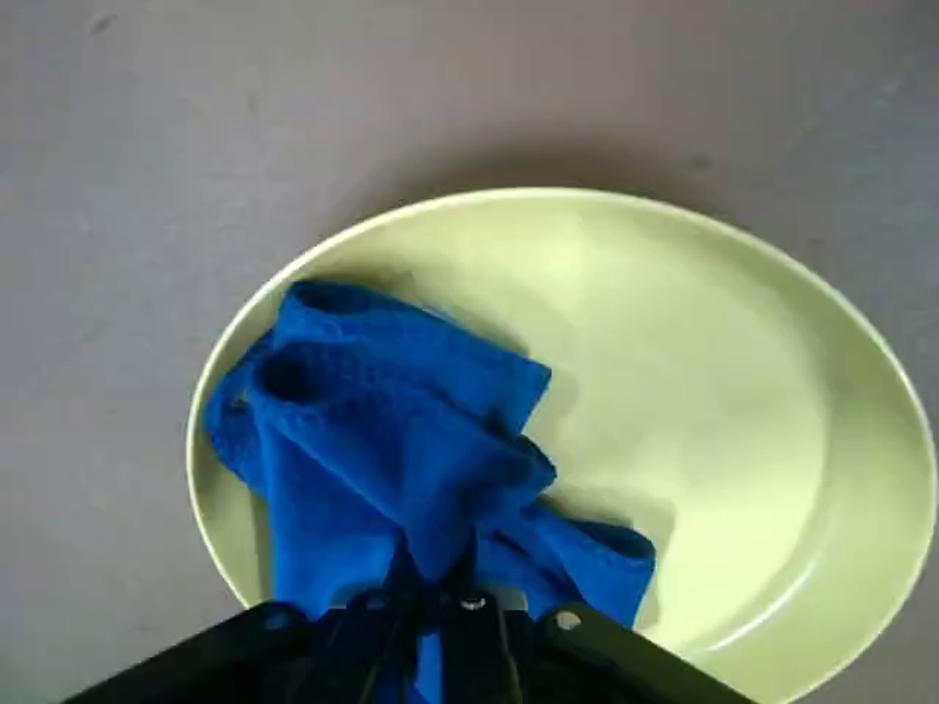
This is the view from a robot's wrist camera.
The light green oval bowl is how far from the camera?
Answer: Roughly 165 mm from the viewpoint.
